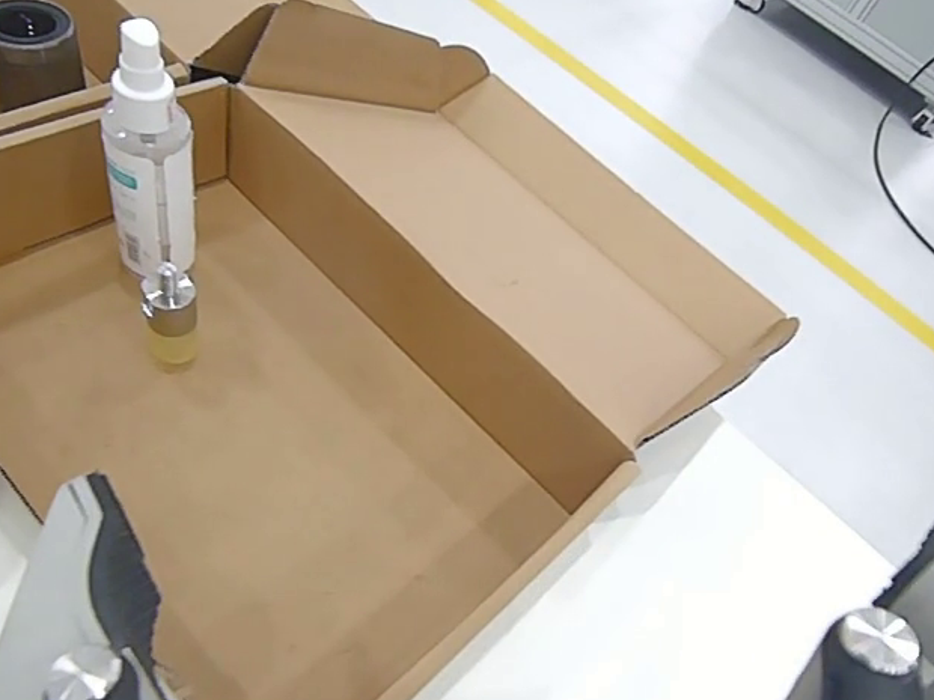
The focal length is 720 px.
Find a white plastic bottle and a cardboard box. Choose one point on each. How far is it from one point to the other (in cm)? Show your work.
White plastic bottle: at (146, 128), depth ≈ 33.0 cm
Cardboard box: at (448, 333), depth ≈ 40.4 cm
Gap across the image ≈ 15.9 cm
Depth gap = 40.4 − 33.0 = 7.4 cm
Total distance = √(gap across the image² + depth gap²) = √(15.9² + 7.4²) = 17.5 cm
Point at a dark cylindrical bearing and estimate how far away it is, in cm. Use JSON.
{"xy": [26, 41], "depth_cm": 37.8}
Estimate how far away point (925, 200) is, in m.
2.262
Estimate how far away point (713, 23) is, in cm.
253.4
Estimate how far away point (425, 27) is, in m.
1.826
